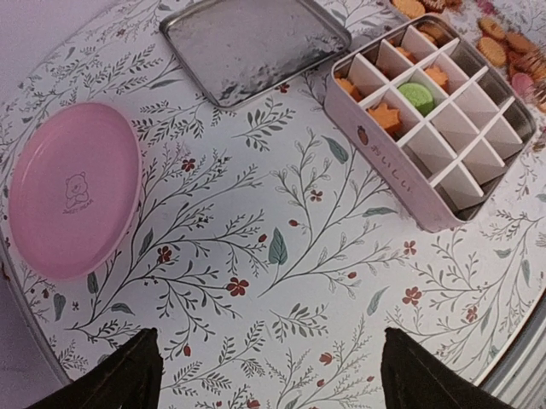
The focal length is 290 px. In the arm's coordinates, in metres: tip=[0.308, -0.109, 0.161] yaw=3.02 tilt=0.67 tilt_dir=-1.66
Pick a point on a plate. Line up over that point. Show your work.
Plate: at (74, 189)
Going straight down, the gripper lands at: (277, 299)
Error right in the picture: about -0.222 m
Error up in the picture: about 0.105 m
Picture right, in the arm's axes = (cos(yaw), sin(yaw)) = (cos(3.02), sin(3.02)) = (-0.993, 0.121)
Picture up, in the arm's axes = (-sin(yaw), cos(yaw)) = (-0.121, -0.993)
Move = error right * picture right + error up * picture up = -0.222 * (-0.993, 0.121) + 0.105 * (-0.121, -0.993) = (0.208, -0.131) m
Target = tip + move = (0.308, -0.109) + (0.208, -0.131) = (0.516, -0.240) m
Distance to move = sqrt(0.208^2 + (-0.131)^2) = 0.246 m
Lined up before the move (within 0.02 m)? 0.246 >= 0.02, so no
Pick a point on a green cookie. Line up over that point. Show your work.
Green cookie: at (420, 97)
Going straight down, the gripper lands at: (277, 299)
Error right in the picture: about 0.142 m
Error up in the picture: about 0.181 m
Picture right, in the arm's axes = (cos(yaw), sin(yaw)) = (cos(3.02), sin(3.02)) = (-0.993, 0.121)
Picture up, in the arm's axes = (-sin(yaw), cos(yaw)) = (-0.121, -0.993)
Move = error right * picture right + error up * picture up = 0.142 * (-0.993, 0.121) + 0.181 * (-0.121, -0.993) = (-0.163, -0.163) m
Target = tip + move = (0.308, -0.109) + (-0.163, -0.163) = (0.145, -0.272) m
Distance to move = sqrt((-0.163)^2 + (-0.163)^2) = 0.231 m
Lined up before the move (within 0.02 m)? 0.231 >= 0.02, so no
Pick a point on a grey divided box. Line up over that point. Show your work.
Grey divided box: at (448, 158)
Going straight down, the gripper lands at: (277, 299)
Error right in the picture: about 0.153 m
Error up in the picture: about 0.114 m
Picture right, in the arm's axes = (cos(yaw), sin(yaw)) = (cos(3.02), sin(3.02)) = (-0.993, 0.121)
Picture up, in the arm's axes = (-sin(yaw), cos(yaw)) = (-0.121, -0.993)
Move = error right * picture right + error up * picture up = 0.153 * (-0.993, 0.121) + 0.114 * (-0.121, -0.993) = (-0.166, -0.095) m
Target = tip + move = (0.308, -0.109) + (-0.166, -0.095) = (0.142, -0.204) m
Distance to move = sqrt((-0.166)^2 + (-0.095)^2) = 0.191 m
Lined up before the move (within 0.02 m)? 0.191 >= 0.02, so no
